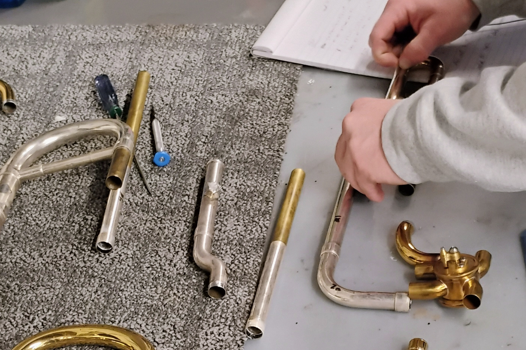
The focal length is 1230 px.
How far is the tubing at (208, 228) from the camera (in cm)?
116.7
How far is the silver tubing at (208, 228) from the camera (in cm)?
116.7
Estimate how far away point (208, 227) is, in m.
1.16
